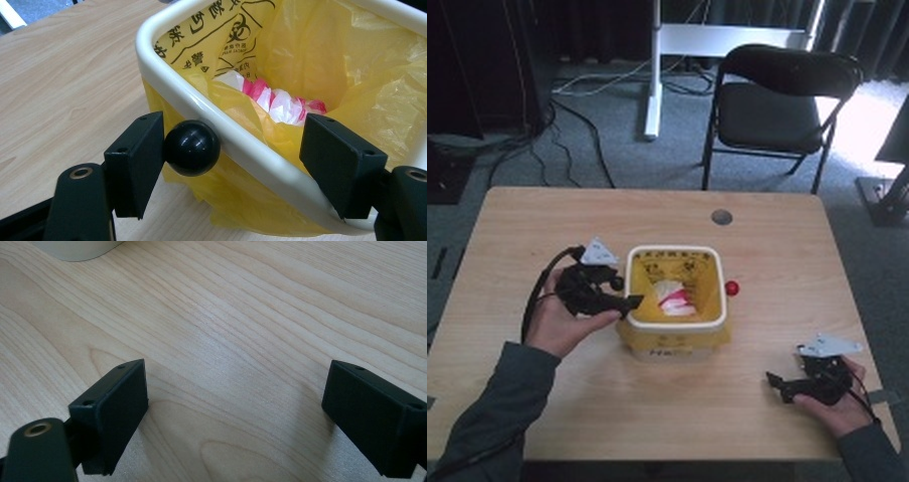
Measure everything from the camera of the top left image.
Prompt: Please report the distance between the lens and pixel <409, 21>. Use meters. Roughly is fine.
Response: 0.16

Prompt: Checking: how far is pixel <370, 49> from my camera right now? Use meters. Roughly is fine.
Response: 0.18

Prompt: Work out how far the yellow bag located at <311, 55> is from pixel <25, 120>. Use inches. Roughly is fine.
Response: 13

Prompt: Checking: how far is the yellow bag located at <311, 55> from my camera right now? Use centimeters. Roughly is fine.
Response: 22

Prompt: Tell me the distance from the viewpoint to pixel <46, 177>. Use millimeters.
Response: 222

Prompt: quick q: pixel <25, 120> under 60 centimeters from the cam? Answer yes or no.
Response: Yes.

